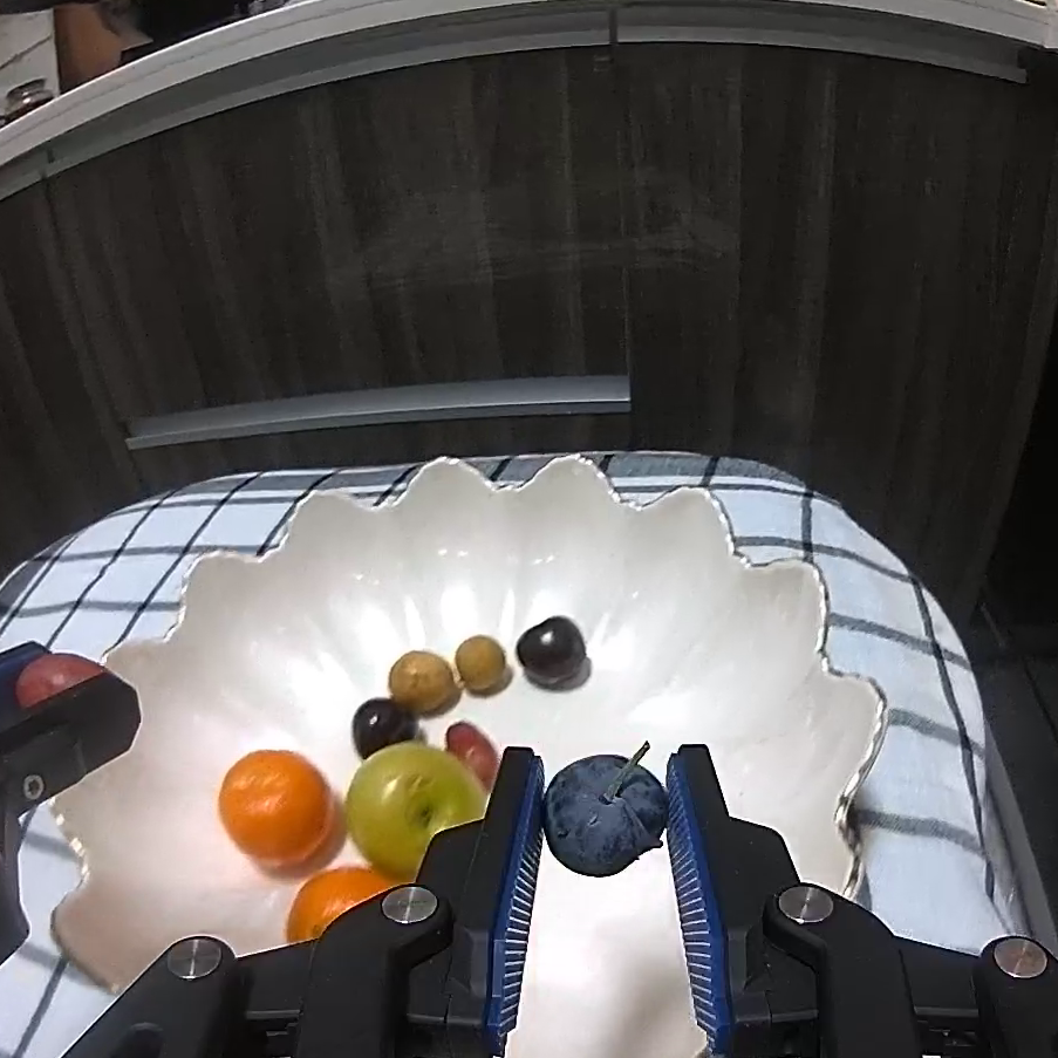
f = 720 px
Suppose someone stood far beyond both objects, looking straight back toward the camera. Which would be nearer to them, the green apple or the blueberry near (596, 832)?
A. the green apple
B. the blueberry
A. the green apple

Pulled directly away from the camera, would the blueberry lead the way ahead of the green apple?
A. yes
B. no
B. no

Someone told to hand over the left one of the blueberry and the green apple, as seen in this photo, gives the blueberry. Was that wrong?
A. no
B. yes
B. yes

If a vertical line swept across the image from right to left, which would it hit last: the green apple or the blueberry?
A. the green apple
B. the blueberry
A. the green apple

